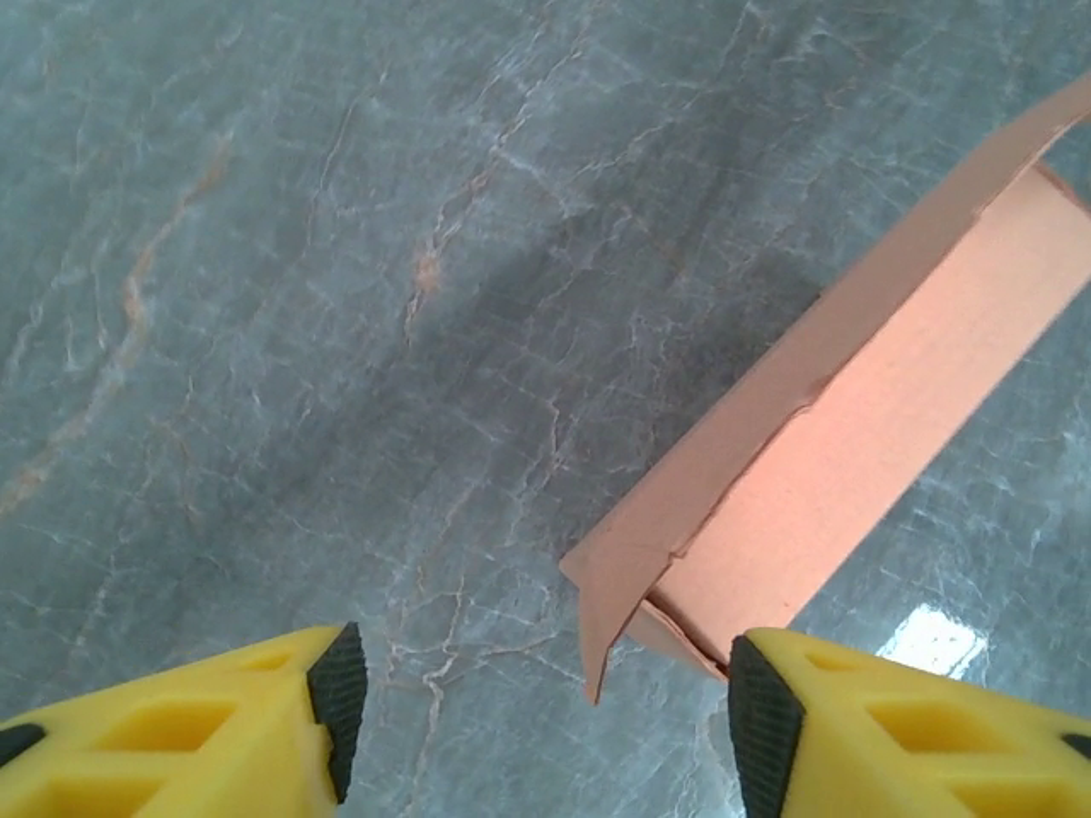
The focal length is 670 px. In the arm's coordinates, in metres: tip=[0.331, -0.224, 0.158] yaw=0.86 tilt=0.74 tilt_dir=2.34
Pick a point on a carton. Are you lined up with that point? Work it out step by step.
Carton: at (721, 544)
Spot straight below the gripper: (516, 628)
Offset right in the picture ≈ 0.040 m
Offset up in the picture ≈ 0.020 m
Picture right, in the arm's axes = (cos(yaw), sin(yaw)) = (cos(0.86), sin(0.86)) = (0.652, 0.758)
Picture up, in the arm's axes = (-sin(yaw), cos(yaw)) = (-0.758, 0.652)
Move = offset right × picture right + offset up × picture up = 0.040 × (0.652, 0.758) + 0.020 × (-0.758, 0.652) = (0.011, 0.043) m
New position = tip + move = (0.331, -0.224) + (0.011, 0.043) = (0.342, -0.181) m
Length of the move = √(0.011² + 0.043²) = 0.044 m
Lined up (within 0.02 m)? 0.044 ≥ 0.02, so no
